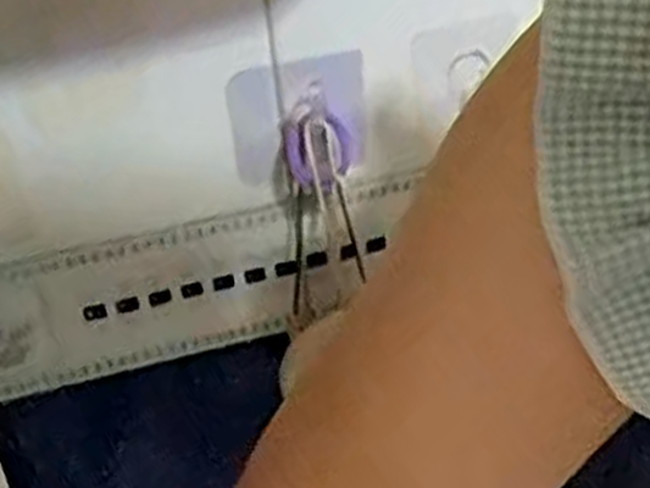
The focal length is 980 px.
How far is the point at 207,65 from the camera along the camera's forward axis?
47.5 centimetres

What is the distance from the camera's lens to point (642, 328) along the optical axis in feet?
0.900

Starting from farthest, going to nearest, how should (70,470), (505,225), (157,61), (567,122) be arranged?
(70,470), (157,61), (505,225), (567,122)

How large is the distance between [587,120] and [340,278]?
0.997 feet

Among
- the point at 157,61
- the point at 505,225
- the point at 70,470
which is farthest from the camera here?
the point at 70,470

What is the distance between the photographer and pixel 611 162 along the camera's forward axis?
0.836 ft

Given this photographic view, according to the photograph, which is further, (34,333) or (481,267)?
(34,333)

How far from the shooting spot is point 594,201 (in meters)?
0.256

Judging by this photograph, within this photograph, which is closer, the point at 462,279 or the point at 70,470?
the point at 462,279

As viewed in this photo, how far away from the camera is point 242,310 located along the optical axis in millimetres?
547

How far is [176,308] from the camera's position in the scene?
0.534 m

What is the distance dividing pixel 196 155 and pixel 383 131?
9.9 cm

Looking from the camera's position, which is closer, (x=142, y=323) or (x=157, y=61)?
(x=157, y=61)

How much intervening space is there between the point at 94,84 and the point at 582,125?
277 mm

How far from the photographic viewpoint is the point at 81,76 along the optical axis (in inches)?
18.31

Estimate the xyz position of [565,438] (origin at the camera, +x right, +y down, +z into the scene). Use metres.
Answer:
(0.084, 0.068, 0.341)

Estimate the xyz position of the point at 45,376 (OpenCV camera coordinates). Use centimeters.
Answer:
(-15.1, 7.2, 53.2)

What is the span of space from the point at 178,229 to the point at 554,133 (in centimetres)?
28.9

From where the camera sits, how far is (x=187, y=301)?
53.4cm

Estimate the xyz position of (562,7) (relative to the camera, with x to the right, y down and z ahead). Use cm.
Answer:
(5.8, -5.8, 23.9)

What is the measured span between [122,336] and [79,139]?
11.7 centimetres

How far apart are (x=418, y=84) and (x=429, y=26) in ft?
0.102

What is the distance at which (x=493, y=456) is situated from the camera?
34.1 cm
